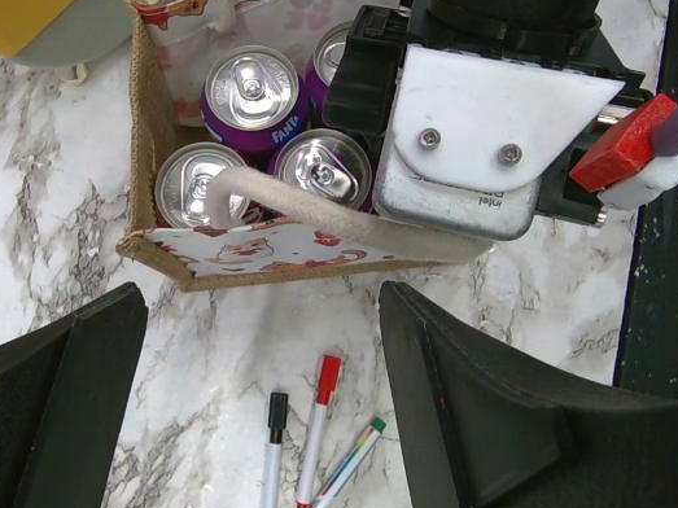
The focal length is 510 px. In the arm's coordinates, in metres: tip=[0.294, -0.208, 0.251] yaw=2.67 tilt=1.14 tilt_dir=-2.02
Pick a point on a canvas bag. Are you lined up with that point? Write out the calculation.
Canvas bag: at (279, 3)
Going straight down, the gripper lands at: (287, 339)
Offset right in the picture ≈ 0.000 m
Offset up in the picture ≈ 0.196 m
Picture right, in the arm's axes = (cos(yaw), sin(yaw)) = (cos(2.67), sin(2.67)) = (-0.891, 0.454)
Picture up, in the arm's axes = (-sin(yaw), cos(yaw)) = (-0.454, -0.891)
Move = offset right × picture right + offset up × picture up = 0.000 × (-0.891, 0.454) + 0.196 × (-0.454, -0.891) = (-0.089, -0.175) m
Target = tip + move = (0.294, -0.208) + (-0.089, -0.175) = (0.205, -0.383) m
Distance to move = √((-0.089)² + (-0.175)²) = 0.196 m
Lined up (within 0.02 m)? 0.196 ≥ 0.02, so no
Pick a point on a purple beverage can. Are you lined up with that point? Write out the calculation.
Purple beverage can: at (253, 101)
Going straight down, the gripper lands at: (287, 339)
Offset right in the picture ≈ -0.015 m
Offset up in the picture ≈ 0.127 m
Picture right, in the arm's axes = (cos(yaw), sin(yaw)) = (cos(2.67), sin(2.67)) = (-0.891, 0.454)
Picture up, in the arm's axes = (-sin(yaw), cos(yaw)) = (-0.454, -0.891)
Move = offset right × picture right + offset up × picture up = -0.015 × (-0.891, 0.454) + 0.127 × (-0.454, -0.891) = (-0.044, -0.120) m
Target = tip + move = (0.294, -0.208) + (-0.044, -0.120) = (0.250, -0.328) m
Distance to move = √((-0.044)² + (-0.120)²) = 0.128 m
Lined up (within 0.02 m)? 0.128 ≥ 0.02, so no
